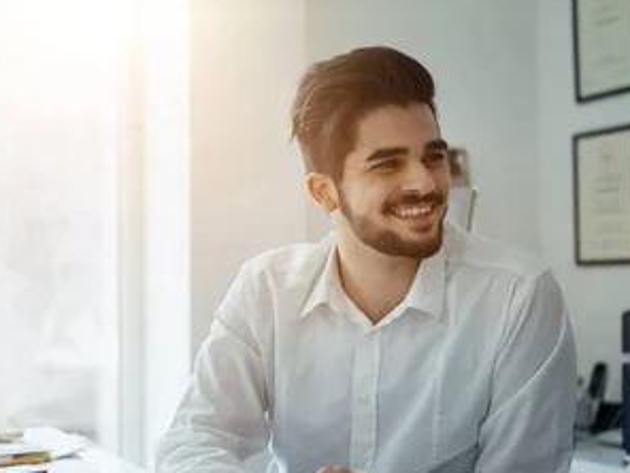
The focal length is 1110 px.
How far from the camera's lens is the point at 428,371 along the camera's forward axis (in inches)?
74.5

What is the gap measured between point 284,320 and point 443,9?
172 cm

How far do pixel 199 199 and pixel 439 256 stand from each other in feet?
3.69

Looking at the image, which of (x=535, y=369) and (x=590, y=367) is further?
(x=590, y=367)

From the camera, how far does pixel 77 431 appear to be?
10.8 ft

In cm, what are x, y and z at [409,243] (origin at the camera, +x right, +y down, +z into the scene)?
(17, 1, 193)

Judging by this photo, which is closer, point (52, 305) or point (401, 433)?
point (401, 433)

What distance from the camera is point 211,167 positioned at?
2969 mm

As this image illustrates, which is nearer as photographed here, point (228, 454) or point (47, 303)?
point (228, 454)

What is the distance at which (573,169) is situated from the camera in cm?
331

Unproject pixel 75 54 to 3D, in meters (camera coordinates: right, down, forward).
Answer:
(-0.71, -0.54, 3.32)

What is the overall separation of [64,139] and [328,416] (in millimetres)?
1664

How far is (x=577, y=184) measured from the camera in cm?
328

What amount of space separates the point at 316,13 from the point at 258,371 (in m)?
1.53

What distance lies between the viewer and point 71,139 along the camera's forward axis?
3.30 metres

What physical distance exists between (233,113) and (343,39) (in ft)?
1.53

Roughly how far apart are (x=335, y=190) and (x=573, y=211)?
1447mm

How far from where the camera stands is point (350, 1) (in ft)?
10.8

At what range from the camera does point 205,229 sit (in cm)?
295

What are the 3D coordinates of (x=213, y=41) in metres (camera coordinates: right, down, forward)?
(-0.27, -0.52, 3.00)

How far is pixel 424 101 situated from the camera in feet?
6.63
